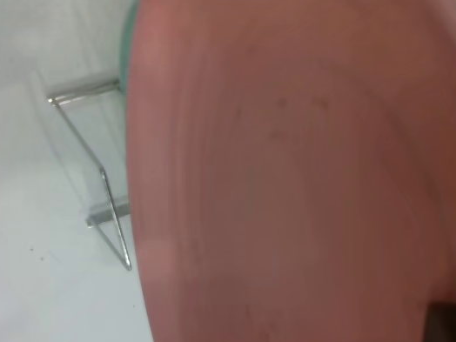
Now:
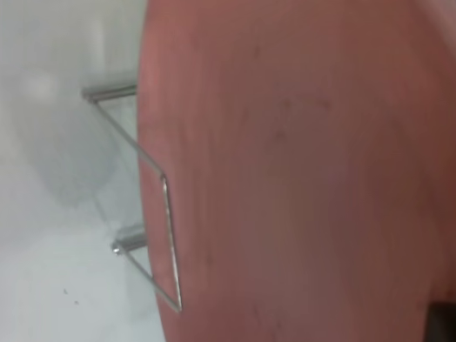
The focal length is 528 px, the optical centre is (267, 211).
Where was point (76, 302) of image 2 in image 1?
[38, 260]
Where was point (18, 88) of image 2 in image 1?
out of view
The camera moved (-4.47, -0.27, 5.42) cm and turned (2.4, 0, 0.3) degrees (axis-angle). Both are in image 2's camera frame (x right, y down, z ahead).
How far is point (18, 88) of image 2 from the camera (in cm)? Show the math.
Same point in image 1: out of view, so can't triangulate
Estimated depth ~ 25.6 cm
